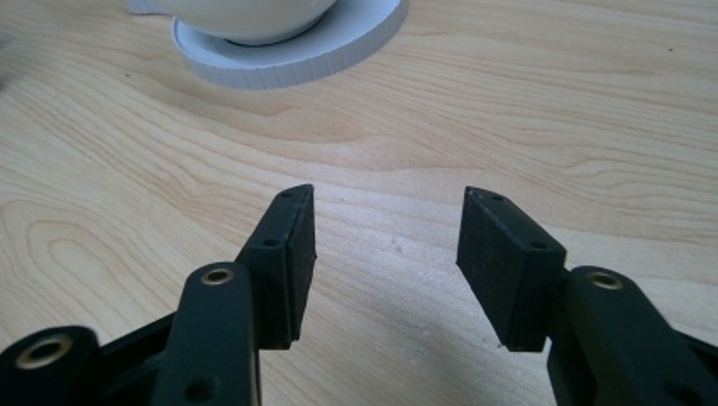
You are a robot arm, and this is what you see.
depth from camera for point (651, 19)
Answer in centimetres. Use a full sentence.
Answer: Relative to the camera, point (651, 19) sits at a depth of 21.1 centimetres.
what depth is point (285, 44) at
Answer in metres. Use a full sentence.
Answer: The z-distance from the camera to point (285, 44) is 0.224 metres.
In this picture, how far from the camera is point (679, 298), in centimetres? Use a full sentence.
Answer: From where the picture was taken, point (679, 298) is about 12.5 centimetres away.
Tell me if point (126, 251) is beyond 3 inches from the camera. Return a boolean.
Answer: true
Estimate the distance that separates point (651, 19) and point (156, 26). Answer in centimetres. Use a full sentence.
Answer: As the crow flies, point (651, 19) to point (156, 26) is 34.4 centimetres.
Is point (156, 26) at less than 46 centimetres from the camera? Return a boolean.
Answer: true
